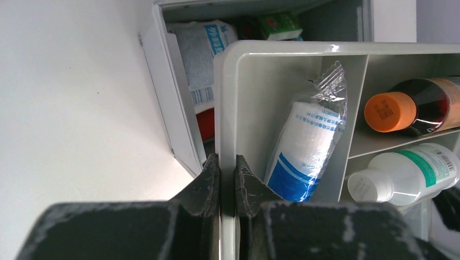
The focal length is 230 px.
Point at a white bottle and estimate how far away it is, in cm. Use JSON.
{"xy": [409, 173], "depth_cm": 18.6}
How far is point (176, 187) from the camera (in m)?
0.32
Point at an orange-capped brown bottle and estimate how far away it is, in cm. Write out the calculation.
Pixel: (416, 110)
Endpoints: (411, 79), (414, 134)
Apparent span = sqrt((414 - 411)^2 + (134 - 79)^2) = 55 px
Physical span: about 4.2 cm
Distance = focal length * physical span / apparent span = 230 * 4.2 / 55 = 17.6 cm
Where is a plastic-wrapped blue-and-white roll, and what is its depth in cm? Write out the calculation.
Pixel: (313, 127)
Endpoints: (287, 119), (336, 142)
Apparent span = sqrt((336 - 287)^2 + (142 - 119)^2) = 54 px
Physical span: about 3.3 cm
Distance = focal length * physical span / apparent span = 230 * 3.3 / 54 = 14.1 cm
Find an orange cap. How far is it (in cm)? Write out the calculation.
Pixel: (390, 109)
Endpoints: (387, 92), (393, 130)
Apparent span = sqrt((393 - 387)^2 + (130 - 92)^2) = 38 px
Physical span: about 2.7 cm
Distance = focal length * physical span / apparent span = 230 * 2.7 / 38 = 16.3 cm
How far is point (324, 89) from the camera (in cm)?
14.2
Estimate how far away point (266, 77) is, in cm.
15.7
